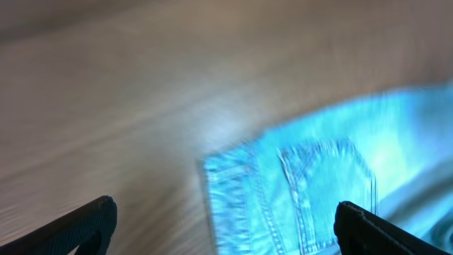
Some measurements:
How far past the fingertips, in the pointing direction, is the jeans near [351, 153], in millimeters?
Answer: 206
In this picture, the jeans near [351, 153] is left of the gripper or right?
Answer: right
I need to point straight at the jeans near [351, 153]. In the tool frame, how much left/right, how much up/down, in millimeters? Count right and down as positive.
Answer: 176, 103
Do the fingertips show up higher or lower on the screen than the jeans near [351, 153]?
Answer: lower
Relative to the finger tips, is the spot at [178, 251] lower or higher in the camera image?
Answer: lower
